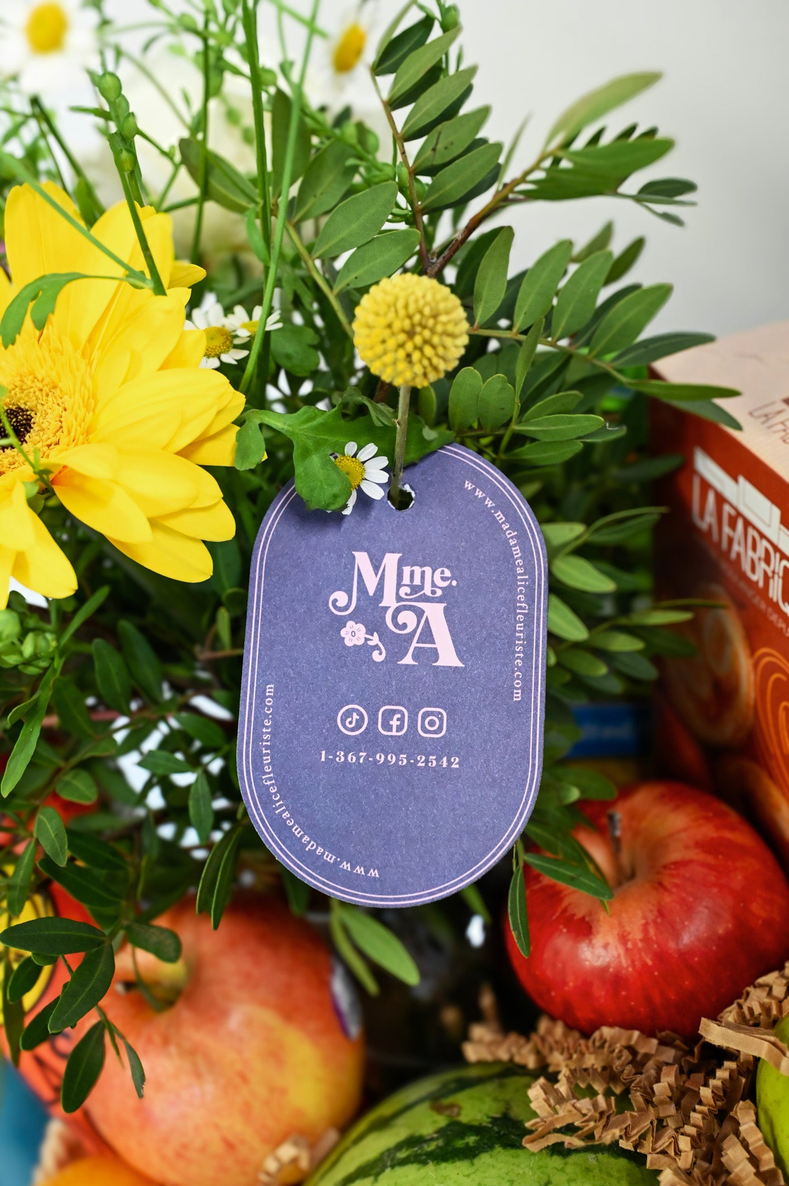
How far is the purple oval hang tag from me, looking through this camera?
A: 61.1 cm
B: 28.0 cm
B
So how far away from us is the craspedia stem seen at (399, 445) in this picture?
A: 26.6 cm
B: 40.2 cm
A
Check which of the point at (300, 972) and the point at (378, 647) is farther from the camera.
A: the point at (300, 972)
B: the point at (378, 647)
A
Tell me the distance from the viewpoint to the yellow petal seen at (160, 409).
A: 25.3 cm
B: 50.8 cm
A
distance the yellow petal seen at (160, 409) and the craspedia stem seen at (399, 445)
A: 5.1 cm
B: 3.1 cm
A
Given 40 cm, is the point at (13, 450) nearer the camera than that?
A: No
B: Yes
B
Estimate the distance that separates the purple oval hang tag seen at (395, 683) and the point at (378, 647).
0.9 cm.
